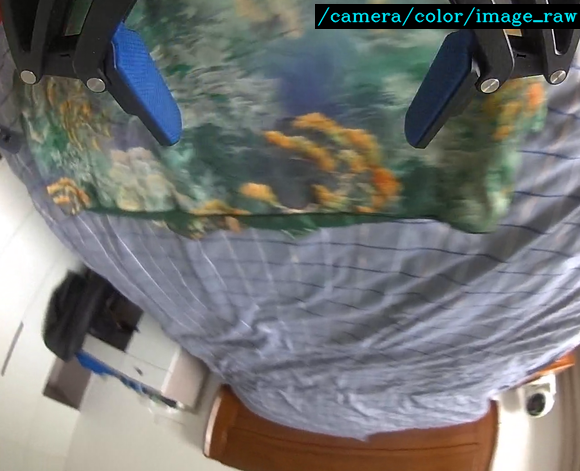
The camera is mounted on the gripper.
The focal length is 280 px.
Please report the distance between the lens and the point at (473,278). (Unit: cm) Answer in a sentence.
Seen from the camera, the point at (473,278) lies at a depth of 32.0 cm.
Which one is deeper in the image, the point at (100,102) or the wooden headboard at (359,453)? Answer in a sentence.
As for the wooden headboard at (359,453) and the point at (100,102), the farther away is the wooden headboard at (359,453).
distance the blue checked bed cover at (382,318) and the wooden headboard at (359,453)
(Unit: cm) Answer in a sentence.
In the real scene, the blue checked bed cover at (382,318) and the wooden headboard at (359,453) are separated by 129.1 cm, point to point.
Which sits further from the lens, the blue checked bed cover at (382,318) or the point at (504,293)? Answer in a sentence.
Given the point at (504,293) and the blue checked bed cover at (382,318), the farther one from the lens is the blue checked bed cover at (382,318).
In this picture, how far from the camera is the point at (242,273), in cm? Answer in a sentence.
The point at (242,273) has a depth from the camera of 47.0 cm.
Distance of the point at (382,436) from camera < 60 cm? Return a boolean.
False
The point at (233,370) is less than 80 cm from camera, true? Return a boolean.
False
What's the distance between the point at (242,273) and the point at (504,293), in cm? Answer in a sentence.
From the point at (242,273) to the point at (504,293) it is 44.2 cm.
